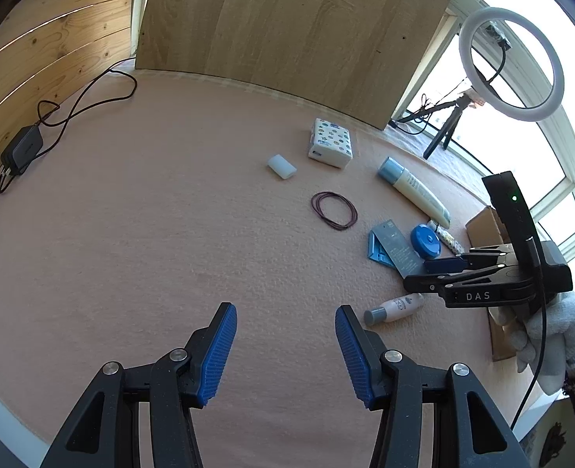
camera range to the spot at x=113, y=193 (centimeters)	19.7
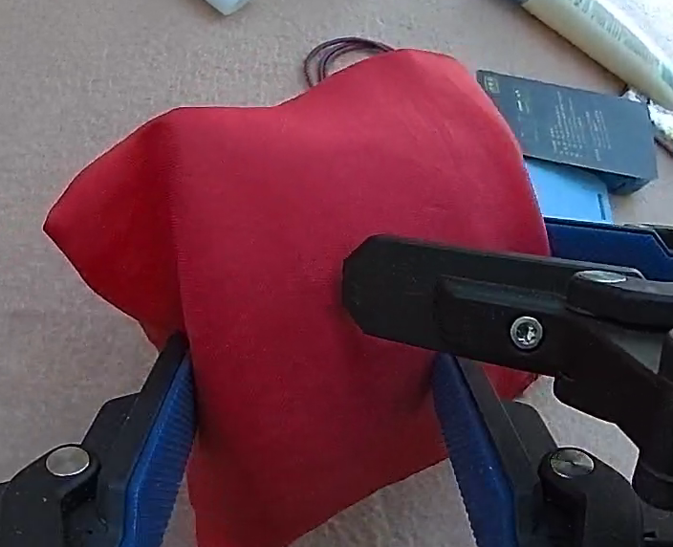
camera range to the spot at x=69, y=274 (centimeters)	16.6
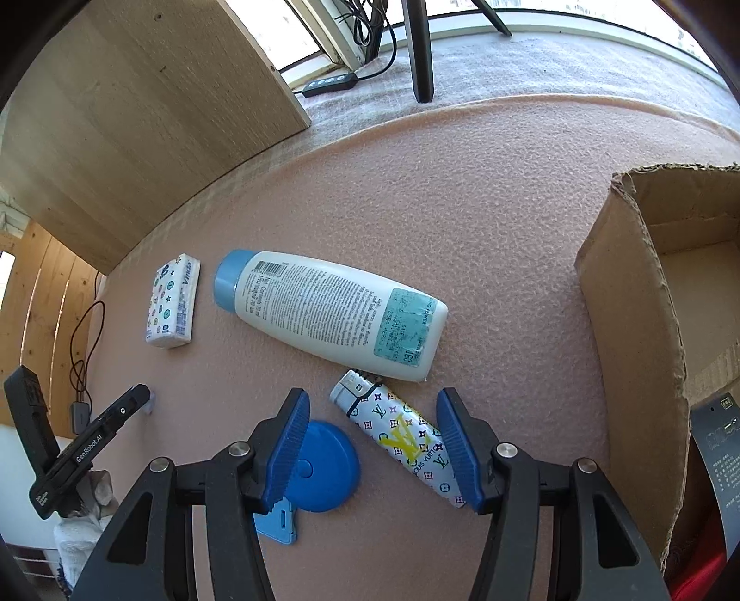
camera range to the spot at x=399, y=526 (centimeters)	11.2
